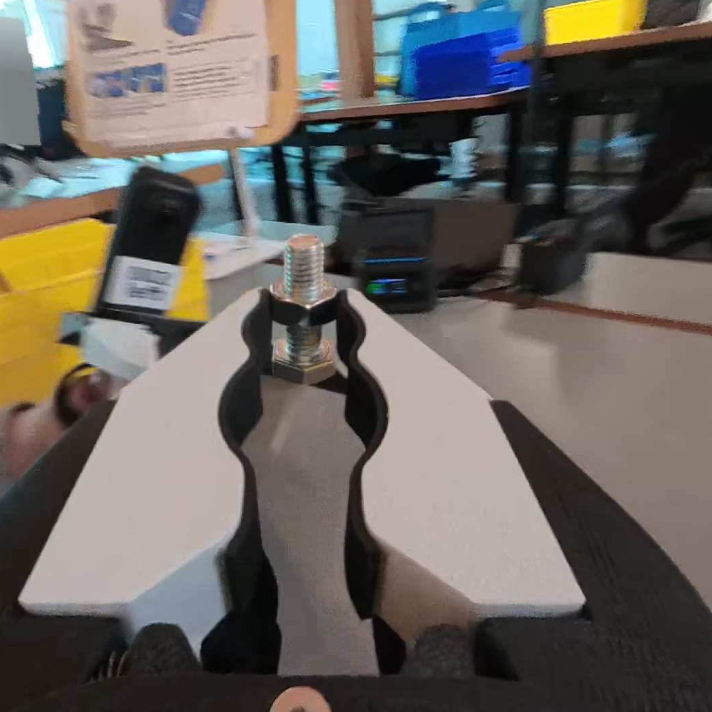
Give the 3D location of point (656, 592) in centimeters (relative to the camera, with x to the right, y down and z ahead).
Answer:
(3.5, 2.8, 6.9)

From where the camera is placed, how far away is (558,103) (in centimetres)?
190.0

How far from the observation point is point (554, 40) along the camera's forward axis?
69.66 inches

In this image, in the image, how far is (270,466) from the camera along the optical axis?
342 mm

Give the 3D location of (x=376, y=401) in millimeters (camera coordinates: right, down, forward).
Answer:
(3, 8, 98)

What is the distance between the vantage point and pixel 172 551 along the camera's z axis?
0.069m

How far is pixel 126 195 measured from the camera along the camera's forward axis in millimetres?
286

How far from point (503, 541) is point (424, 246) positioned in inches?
19.08

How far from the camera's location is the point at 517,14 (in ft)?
6.758

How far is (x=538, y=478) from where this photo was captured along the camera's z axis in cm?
8.4

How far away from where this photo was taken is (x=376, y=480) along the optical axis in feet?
0.266

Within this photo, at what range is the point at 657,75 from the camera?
147.6cm

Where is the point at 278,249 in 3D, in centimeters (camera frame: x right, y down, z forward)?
(-11.4, -15.1, 75.4)
